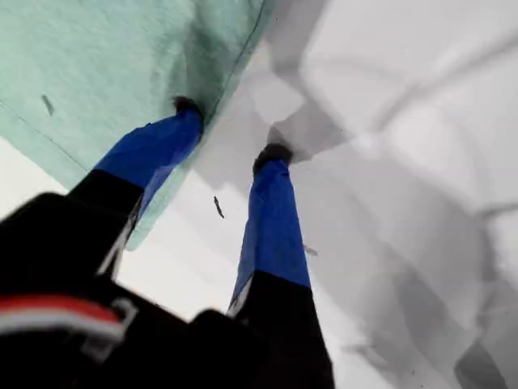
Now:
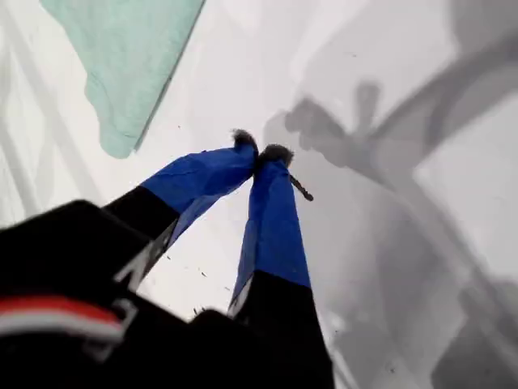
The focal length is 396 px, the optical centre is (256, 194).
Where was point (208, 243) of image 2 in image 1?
[218, 290]
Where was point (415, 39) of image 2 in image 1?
[401, 116]
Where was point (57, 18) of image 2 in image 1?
out of view
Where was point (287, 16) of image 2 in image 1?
[260, 94]
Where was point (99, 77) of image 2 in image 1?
[33, 152]
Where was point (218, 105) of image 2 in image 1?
[198, 174]
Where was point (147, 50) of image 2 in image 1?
[98, 130]
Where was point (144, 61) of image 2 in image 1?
[97, 141]
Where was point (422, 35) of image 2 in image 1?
[407, 113]
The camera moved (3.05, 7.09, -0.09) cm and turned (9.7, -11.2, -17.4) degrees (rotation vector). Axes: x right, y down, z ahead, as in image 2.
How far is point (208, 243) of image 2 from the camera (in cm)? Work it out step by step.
In image 1: (218, 290)
Lens distortion: small
Without the rotation = (218, 290) rotated by (-9.7, 11.2, 17.4) degrees = (256, 358)
Disparity in y = 358 - 243 = 115 px
Pixels from centre = 358 - 194 = 164 px
Depth = (focal length * move down - pixels from centre * move ahead) / disparity = (396 * 7.09 - 164 * (-0.09)) / 115 = (2807.64 - (-14.76)) / 115 = 2822.4 / 115 = 24.5 cm
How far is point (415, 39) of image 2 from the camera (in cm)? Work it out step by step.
In image 1: (401, 116)
Lens distortion: small
Without the rotation = (401, 116) rotated by (-9.7, 11.2, 17.4) degrees = (502, 242)
Disparity in y = 242 - 39 = 203 px
Pixels from centre = 242 - 194 = 48 px
Depth = (focal length * move down - pixels from centre * move ahead) / disparity = (396 * 7.09 - 48 * (-0.09)) / 203 = (2807.64 - (-4.32)) / 203 = 2811.96 / 203 = 13.9 cm
